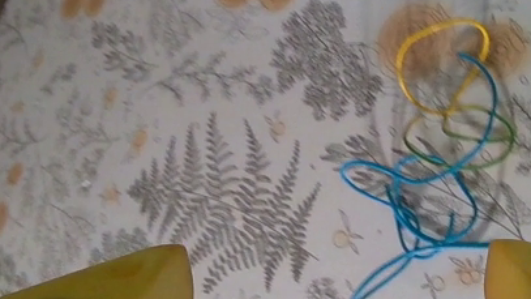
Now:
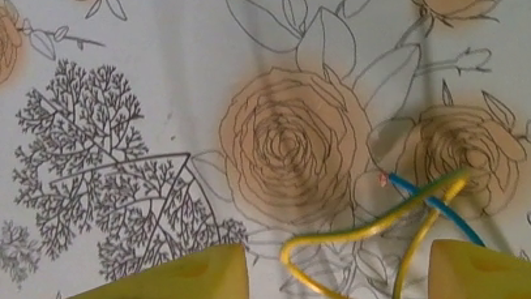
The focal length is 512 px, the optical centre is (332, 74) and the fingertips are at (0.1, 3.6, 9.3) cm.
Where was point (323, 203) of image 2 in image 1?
[423, 69]
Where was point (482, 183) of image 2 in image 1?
[501, 61]
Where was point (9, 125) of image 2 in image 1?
[277, 28]
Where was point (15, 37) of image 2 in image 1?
out of view
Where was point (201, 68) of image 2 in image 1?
[379, 4]
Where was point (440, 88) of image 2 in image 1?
[490, 17]
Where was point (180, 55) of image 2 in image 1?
out of view
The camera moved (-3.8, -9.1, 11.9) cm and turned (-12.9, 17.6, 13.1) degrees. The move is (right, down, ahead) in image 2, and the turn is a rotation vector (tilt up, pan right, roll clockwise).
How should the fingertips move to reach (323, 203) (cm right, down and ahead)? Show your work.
In image 1: (423, 69)
Lens distortion: small
Without the rotation = (423, 69) rotated by (12.9, -17.6, -13.1) degrees = (248, -51)
Shift in y = -51 - 203 = -254 px
Pixels from centre = -51 - 74 = -125 px
Depth = (focal length · move down - pixels from centre · move ahead) / shift = (512 · (-9.1) - (-125) · 11.9) / (-254) = (-4659.2 - (-1487.5)) / (-254) = -3171.7 / (-254) = 12.5 cm
Right of the camera = (x - centre x) · depth / focal length = (323 - 332) · 12.5 / 512 = -0.2 cm
Down from the camera = (y - centre y) · depth / focal length = (203 - 74) · 12.5 / 512 = 3.1 cm
Offset = (right, down, depth) - fingertips = (-0.2, 3.1, 12.5) - (0.1, 3.6, 9.3) = (-0.3, -0.5, 3.2) cm
Between the fingers? no
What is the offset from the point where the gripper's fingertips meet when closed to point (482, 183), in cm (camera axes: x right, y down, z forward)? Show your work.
In image 1: (501, 61)
Lens distortion: small
Without the rotation = (501, 61) rotated by (12.9, -17.6, -13.1) degrees = (321, -74)
Shift in y = -74 - 183 = -257 px
Pixels from centre = -74 - 74 = -148 px
Depth = (focal length · move down - pixels from centre · move ahead) / shift = (512 · (-9.1) - (-148) · 11.9) / (-257) = (-4659.2 - (-1761.2)) / (-257) = -2898 / (-257) = 11.3 cm
Right of the camera = (x - centre x) · depth / focal length = (482 - 332) · 11.3 / 512 = 3.3 cm
Down from the camera = (y - centre y) · depth / focal length = (183 - 74) · 11.3 / 512 = 2.4 cm
Offset = (right, down, depth) - fingertips = (3.3, 2.4, 11.3) - (0.1, 3.6, 9.3) = (3.2, -1.2, 2.0) cm
Between the fingers? no
